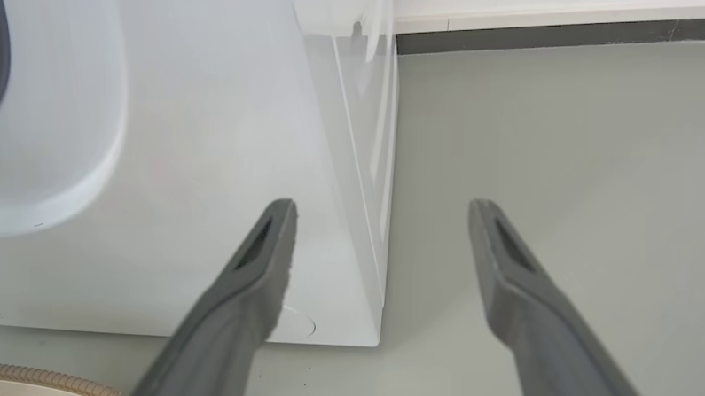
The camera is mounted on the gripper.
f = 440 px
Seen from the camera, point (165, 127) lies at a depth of 0.233 metres.
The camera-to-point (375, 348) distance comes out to 0.484 metres.
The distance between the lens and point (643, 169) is 0.575 metres.
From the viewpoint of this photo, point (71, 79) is 0.242 metres away.
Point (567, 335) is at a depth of 0.071 metres.
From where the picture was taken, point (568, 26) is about 0.744 metres away.
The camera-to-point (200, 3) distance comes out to 0.176 metres.
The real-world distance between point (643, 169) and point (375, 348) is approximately 0.436 metres.
